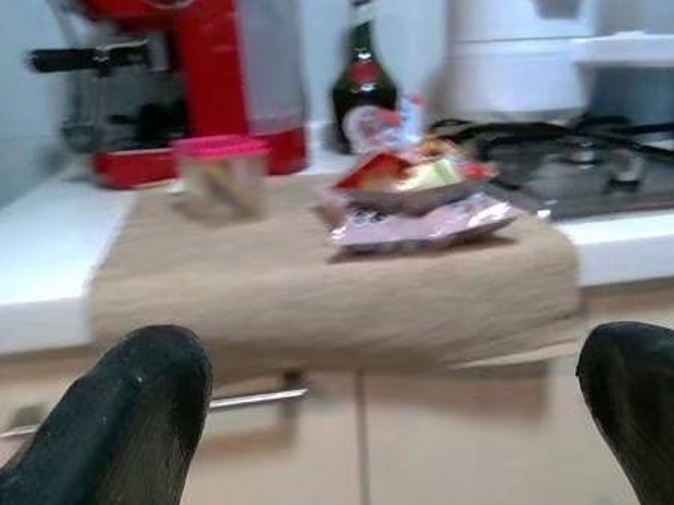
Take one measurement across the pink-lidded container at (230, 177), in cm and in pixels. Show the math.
Actual size ≈ 7.7 cm
Edges: (181, 177), (265, 177)
Size in the image = 265 − 181 = 84 px
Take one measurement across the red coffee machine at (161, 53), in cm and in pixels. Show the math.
Actual size ≈ 32.7 cm
Edges: (28, 60), (299, 47)
Size in the image = √((299 − 28)² + (60 − 47)²) = 271 px
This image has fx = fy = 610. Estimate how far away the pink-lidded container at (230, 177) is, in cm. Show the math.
Depth = focal length × actual size ÷ size in the image = 610 × 7.7 ÷ 84 = 55.9 cm
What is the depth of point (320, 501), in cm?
50.9
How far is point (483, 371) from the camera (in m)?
0.489
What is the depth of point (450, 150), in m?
0.453
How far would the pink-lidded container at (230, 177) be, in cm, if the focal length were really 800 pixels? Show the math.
Depth = focal length × actual size ÷ size in the image = 800 × 7.7 ÷ 84 = 73.3 cm
